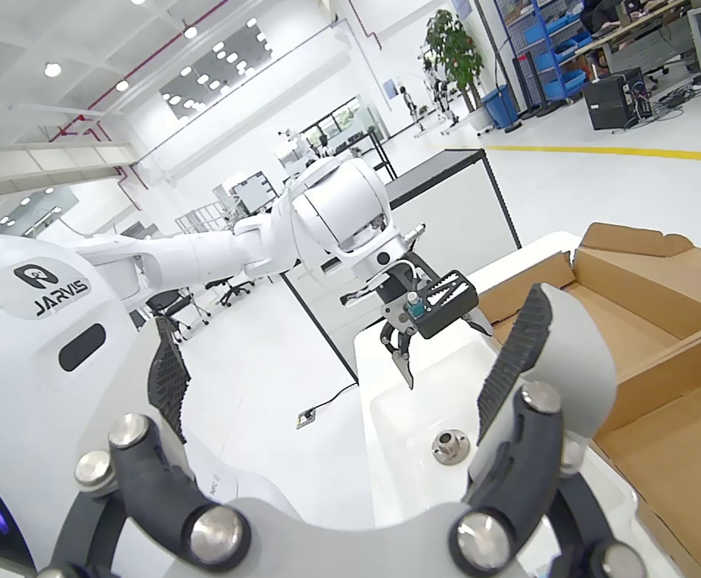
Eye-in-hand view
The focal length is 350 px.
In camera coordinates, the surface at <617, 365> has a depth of 0.47 m.
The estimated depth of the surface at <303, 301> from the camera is 1.18 m.
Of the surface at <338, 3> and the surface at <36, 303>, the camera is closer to the surface at <36, 303>.
